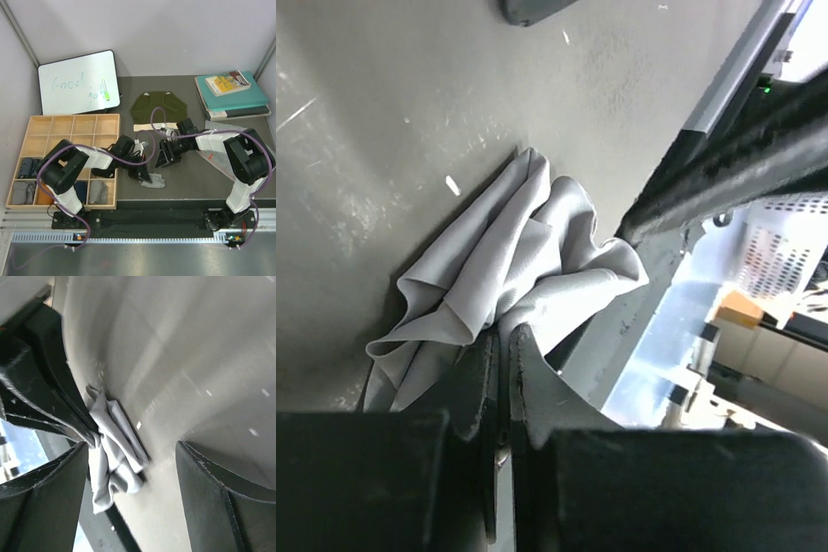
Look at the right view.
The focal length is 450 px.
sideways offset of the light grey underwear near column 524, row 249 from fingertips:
0.006 m to the right.
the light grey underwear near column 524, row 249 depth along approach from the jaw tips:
0.011 m.
